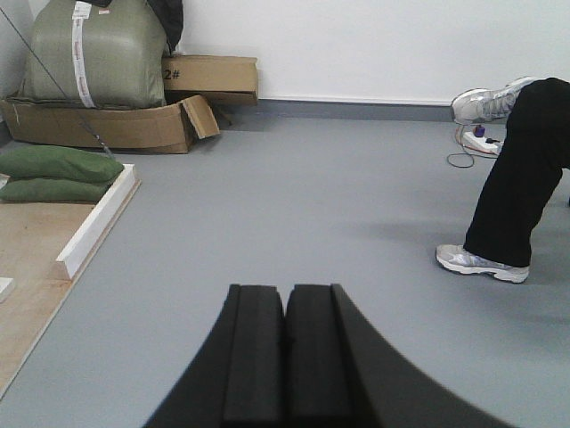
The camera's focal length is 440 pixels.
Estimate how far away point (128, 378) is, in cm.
114.1
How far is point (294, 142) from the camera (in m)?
2.412
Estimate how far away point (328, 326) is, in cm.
11.3
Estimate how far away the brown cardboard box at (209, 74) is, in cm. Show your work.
True size ≈ 23.8 cm
Endpoints: (209, 102), (210, 56)
Size in the image = sqrt((210 - 209)^2 + (102 - 56)^2) = 46 px
Depth = focal length * true size / size in the image = 440 * 23.8 / 46 = 227.7 cm
